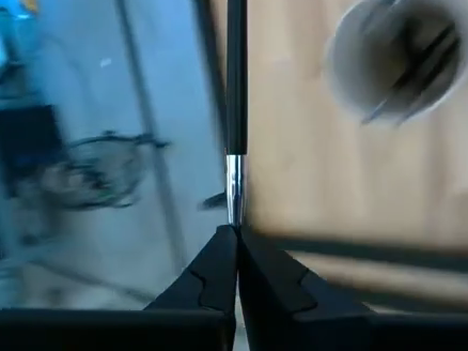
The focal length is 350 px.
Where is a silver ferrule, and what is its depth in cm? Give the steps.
Location: (235, 161)
Opposite edges: (236, 155), (236, 226)
Size in pixels = 226 - 155 = 71 px
True size ≈ 2.1 cm
Depth = focal length × true size / size in pixels = 350 × 2.1 / 71 = 10.4 cm
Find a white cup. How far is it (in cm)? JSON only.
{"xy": [365, 64], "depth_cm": 25.3}
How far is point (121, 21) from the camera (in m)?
1.880
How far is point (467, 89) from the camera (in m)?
0.294
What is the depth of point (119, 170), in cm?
193.6
